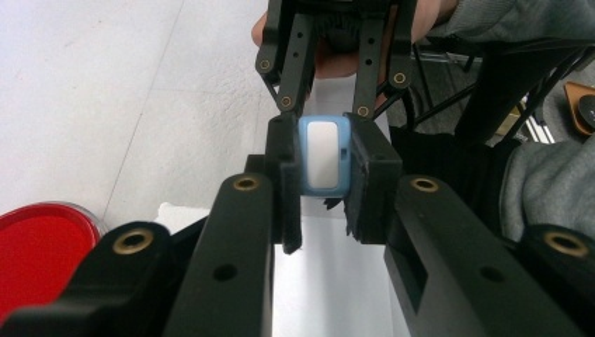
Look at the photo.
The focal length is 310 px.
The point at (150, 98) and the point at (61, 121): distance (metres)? 0.066m
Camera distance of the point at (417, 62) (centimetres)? 117.4cm
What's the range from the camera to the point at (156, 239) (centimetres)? 6.2cm
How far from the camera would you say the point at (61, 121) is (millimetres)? 230mm
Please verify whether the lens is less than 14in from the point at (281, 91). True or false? True
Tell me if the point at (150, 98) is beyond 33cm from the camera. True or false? False
